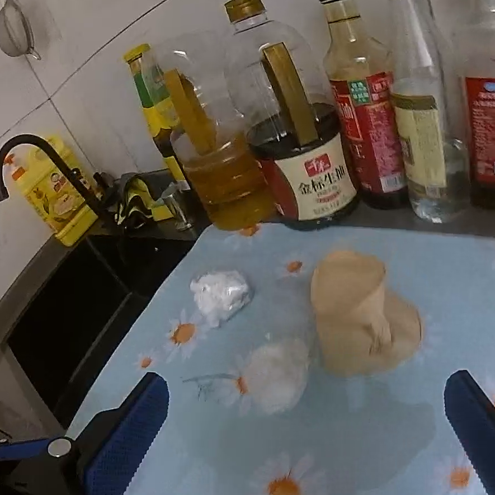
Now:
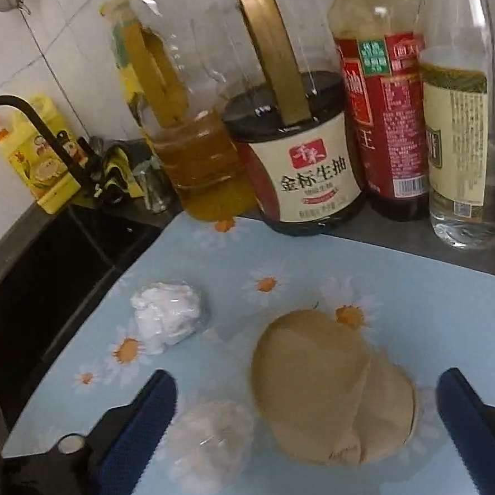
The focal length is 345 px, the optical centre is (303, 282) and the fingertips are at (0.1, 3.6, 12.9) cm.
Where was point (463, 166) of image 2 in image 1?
[428, 160]
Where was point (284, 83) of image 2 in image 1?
[299, 114]
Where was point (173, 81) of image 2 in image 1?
[202, 116]
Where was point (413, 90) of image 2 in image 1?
[388, 113]
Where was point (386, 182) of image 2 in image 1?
[375, 181]
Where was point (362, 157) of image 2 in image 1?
[355, 164]
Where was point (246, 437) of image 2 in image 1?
[305, 358]
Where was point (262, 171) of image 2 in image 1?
[284, 181]
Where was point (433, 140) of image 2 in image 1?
[405, 145]
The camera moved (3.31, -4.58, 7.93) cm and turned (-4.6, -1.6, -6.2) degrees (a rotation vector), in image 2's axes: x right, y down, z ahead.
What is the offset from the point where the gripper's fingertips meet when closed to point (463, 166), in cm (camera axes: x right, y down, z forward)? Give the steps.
Same point in image 1: (428, 160)
Lens distortion: too large to triangulate
Depth ≈ 17.8 cm
Right of the camera ≈ 9.4 cm
Down from the camera ≈ -6.7 cm
Offset = (right, down, depth) − fingertips = (9.4, -6.7, 17.8) − (0.1, 3.6, 12.9) = (9.3, -10.3, 4.9) cm
Is that point where the fingertips would close? no
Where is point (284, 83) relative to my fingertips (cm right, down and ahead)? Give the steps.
Same point in image 1: (299, 114)
Lens distortion: too large to triangulate
Depth ≈ 18.9 cm
Right of the camera ≈ -1.2 cm
Down from the camera ≈ -12.4 cm
Offset = (right, down, depth) − fingertips = (-1.2, -12.4, 18.9) − (0.1, 3.6, 12.9) = (-1.3, -16.0, 6.0) cm
Is that point where the fingertips would close? no
